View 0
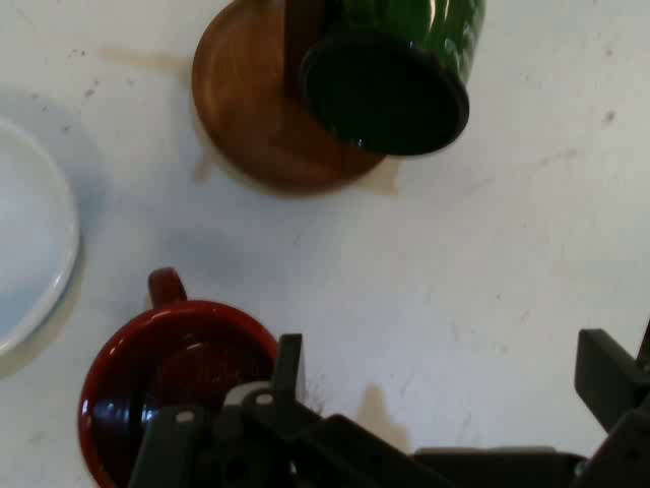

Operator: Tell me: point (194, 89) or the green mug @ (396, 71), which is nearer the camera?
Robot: Should be the green mug @ (396, 71).
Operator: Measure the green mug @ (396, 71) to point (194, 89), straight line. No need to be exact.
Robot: I'd say 0.14 meters.
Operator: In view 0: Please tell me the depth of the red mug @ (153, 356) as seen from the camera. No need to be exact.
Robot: 0.34 meters.
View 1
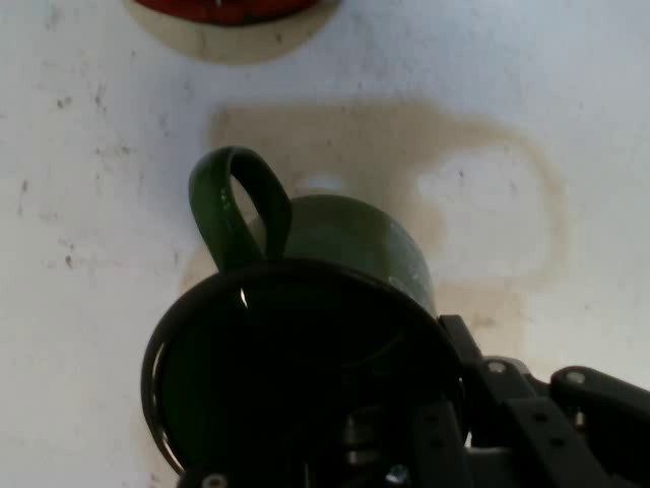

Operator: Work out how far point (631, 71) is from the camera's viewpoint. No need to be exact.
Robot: Approximately 0.23 meters.
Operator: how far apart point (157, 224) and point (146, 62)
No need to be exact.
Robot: It comes to 0.07 meters.
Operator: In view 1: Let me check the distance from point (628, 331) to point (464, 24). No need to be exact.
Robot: Roughly 0.14 meters.
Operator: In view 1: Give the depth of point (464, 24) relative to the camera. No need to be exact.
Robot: I'd estimate 0.23 meters.
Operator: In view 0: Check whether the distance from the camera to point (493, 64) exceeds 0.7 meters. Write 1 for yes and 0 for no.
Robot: 0
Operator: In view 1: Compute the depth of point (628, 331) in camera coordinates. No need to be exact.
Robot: The depth is 0.26 meters.
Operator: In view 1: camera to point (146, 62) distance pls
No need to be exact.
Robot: Depth: 0.25 meters.
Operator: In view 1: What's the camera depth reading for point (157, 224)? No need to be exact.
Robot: 0.27 meters or so.
